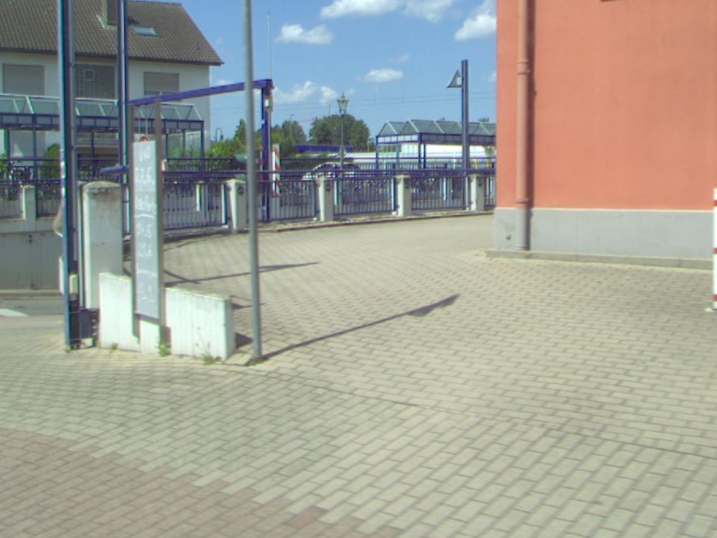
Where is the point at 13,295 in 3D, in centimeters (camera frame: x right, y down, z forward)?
(-900, 64, 2204)

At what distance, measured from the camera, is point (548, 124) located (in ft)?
29.1

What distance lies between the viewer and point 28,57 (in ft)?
129

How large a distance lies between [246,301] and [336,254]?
3.35 m

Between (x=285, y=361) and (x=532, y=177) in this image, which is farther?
(x=532, y=177)

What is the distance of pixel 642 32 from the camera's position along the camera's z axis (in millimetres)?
8255

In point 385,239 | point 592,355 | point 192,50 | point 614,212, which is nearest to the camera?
point 592,355

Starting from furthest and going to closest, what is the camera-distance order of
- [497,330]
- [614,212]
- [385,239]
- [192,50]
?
[192,50]
[385,239]
[614,212]
[497,330]

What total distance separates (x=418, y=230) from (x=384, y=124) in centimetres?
2175

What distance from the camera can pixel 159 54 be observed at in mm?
42120

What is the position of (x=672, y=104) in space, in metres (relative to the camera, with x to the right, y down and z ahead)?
(3.07, -1.55, 8.16)

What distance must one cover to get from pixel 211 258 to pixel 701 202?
6.04 meters

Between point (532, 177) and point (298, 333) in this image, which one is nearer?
point (298, 333)

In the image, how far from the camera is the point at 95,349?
788 centimetres

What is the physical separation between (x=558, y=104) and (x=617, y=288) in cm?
227

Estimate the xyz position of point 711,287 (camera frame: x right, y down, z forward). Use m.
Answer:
(3.02, 0.15, 7.19)

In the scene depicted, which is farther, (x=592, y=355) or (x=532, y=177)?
(x=532, y=177)

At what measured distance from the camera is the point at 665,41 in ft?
26.7

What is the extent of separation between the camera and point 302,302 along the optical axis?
7593mm

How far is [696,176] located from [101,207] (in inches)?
226

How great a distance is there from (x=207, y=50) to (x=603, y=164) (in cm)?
3842

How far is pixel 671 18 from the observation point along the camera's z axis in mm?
8085

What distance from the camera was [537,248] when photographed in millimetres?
8974
